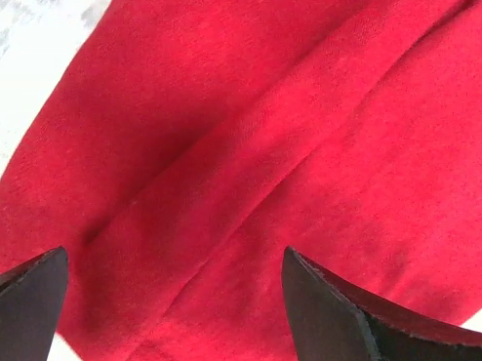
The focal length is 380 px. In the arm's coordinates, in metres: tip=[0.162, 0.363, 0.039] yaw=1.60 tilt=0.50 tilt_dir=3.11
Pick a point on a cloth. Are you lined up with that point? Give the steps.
Cloth: pixel (231, 121)
Where the gripper would land: (173, 248)
Offset right in the picture: about 0.023 m
Offset up in the picture: about 0.050 m
Picture right, in the arm's axes = (cos(yaw), sin(yaw)) = (cos(1.60), sin(1.60)) = (-0.029, 1.000)
Picture up, in the arm's axes = (-sin(yaw), cos(yaw)) = (-1.000, -0.029)
Move = offset right * picture right + offset up * picture up = 0.023 * (-0.029, 1.000) + 0.050 * (-1.000, -0.029) = (-0.051, 0.022) m
Goal = tip + move = (0.162, 0.363) + (-0.051, 0.022) = (0.111, 0.385) m
Distance to move = sqrt((-0.051)^2 + 0.022^2) = 0.056 m
Lined up (within 0.02 m)? 0.056 >= 0.02, so no
